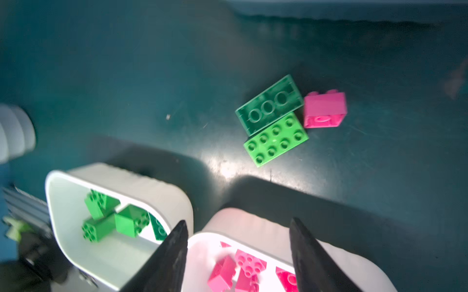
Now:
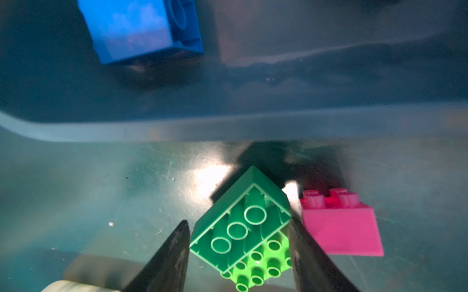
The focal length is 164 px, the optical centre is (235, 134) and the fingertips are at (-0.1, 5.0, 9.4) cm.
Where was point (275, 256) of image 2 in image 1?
[287, 134]
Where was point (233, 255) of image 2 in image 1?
[260, 124]
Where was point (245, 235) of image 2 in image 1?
[271, 112]
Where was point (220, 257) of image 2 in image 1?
[251, 124]
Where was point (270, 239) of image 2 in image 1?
[287, 117]
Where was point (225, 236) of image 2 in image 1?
[259, 110]
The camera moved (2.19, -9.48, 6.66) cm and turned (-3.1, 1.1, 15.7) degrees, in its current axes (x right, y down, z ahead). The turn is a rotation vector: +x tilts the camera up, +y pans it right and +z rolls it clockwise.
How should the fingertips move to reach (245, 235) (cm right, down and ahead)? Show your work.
In image 1: (271, 112)
Lens distortion: small
Without the rotation = (271, 112) rotated by (3.1, -1.1, -15.7) degrees = (260, 95)
Parallax in y = 95 - 235 = -140 px
Pixels from centre = 95 - 134 = -39 px
Depth = (focal length · move down - pixels from centre · move ahead) / parallax = (164 · (-9.48) - (-39) · 6.66) / (-140) = (-1554.72 - (-259.74)) / (-140) = -1294.98 / (-140) = 9.2 cm
Right of the camera ≈ 0.6 cm
Down from the camera ≈ 5.3 cm
From the fingertips = (right, down, depth) - fingertips = (0.6, 5.3, 9.2) - (-0.1, 5.0, 9.4) = (0.7, 0.3, -0.2) cm
Is that point where the fingertips would close? yes
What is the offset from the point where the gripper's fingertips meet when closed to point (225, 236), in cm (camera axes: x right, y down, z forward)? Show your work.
In image 1: (259, 110)
Lens distortion: small
Without the rotation = (259, 110) rotated by (3.1, -1.1, -15.7) degrees = (247, 96)
Parallax in y = 96 - 236 = -140 px
Pixels from centre = 96 - 134 = -38 px
Depth = (focal length · move down - pixels from centre · move ahead) / parallax = (164 · (-9.48) - (-38) · 6.66) / (-140) = (-1554.72 - (-253.08)) / (-140) = -1301.64 / (-140) = 9.3 cm
Right of the camera ≈ -0.6 cm
Down from the camera ≈ 5.4 cm
From the fingertips = (right, down, depth) - fingertips = (-0.6, 5.4, 9.3) - (-0.1, 5.0, 9.4) = (-0.5, 0.4, -0.1) cm
Is that point where the fingertips would close? yes
